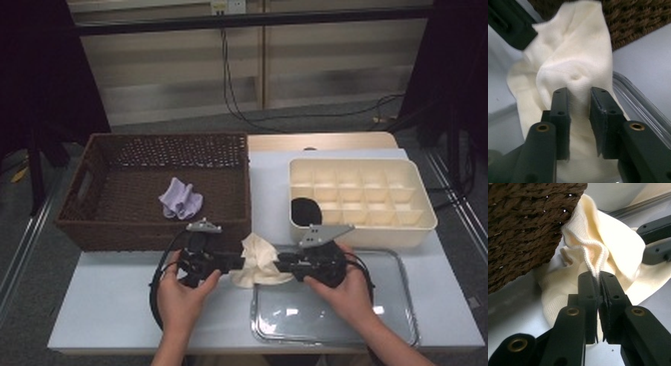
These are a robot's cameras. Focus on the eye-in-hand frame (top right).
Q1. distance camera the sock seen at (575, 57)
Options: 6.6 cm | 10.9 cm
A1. 10.9 cm

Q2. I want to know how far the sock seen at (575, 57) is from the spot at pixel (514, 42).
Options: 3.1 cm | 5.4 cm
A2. 5.4 cm

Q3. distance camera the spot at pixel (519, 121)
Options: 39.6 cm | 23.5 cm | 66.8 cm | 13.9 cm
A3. 13.9 cm

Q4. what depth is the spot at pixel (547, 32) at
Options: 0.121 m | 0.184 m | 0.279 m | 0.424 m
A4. 0.121 m

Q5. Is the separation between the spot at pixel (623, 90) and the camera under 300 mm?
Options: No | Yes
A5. Yes

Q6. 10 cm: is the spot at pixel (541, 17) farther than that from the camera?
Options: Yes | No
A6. Yes

